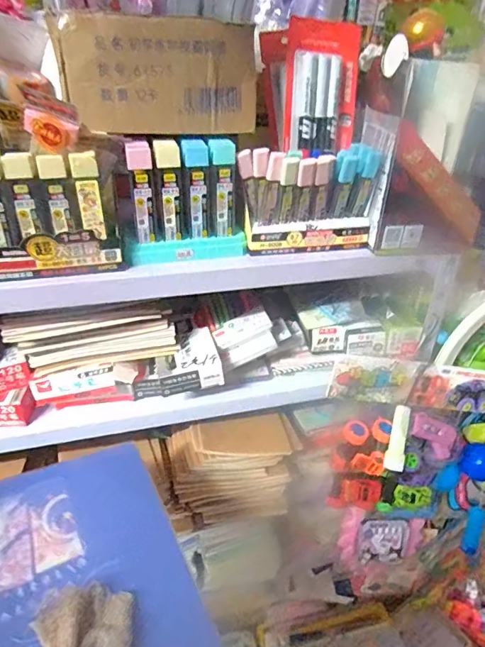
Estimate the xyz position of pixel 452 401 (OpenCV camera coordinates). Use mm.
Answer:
(319, 118, 667)

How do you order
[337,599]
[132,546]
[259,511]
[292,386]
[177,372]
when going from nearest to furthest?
[132,546] < [177,372] < [292,386] < [259,511] < [337,599]

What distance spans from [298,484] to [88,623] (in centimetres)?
43.2

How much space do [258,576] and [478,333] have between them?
63.0 cm

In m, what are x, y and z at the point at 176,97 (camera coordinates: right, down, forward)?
(-0.068, -0.233, 0.454)

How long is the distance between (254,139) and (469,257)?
0.38m

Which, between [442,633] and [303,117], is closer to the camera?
[303,117]

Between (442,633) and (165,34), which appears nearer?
(165,34)

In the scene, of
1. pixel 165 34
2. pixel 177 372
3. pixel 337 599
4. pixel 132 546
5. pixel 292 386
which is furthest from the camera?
pixel 337 599

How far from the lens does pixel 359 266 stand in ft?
1.86

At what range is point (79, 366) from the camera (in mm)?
571

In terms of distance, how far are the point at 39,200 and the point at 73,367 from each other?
0.22 m

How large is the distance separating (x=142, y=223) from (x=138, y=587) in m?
0.39

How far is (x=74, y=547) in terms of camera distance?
0.46 meters

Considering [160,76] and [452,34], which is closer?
[160,76]

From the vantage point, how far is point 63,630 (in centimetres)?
38.5

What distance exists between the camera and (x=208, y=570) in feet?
2.77

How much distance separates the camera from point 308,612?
963 mm

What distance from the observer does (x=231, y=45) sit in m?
0.43

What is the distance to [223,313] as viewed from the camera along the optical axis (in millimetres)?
668

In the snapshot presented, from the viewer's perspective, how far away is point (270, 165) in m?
0.47

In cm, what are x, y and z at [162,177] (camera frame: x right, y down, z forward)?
(-8.5, -15.5, 46.6)

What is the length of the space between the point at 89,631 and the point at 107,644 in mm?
20
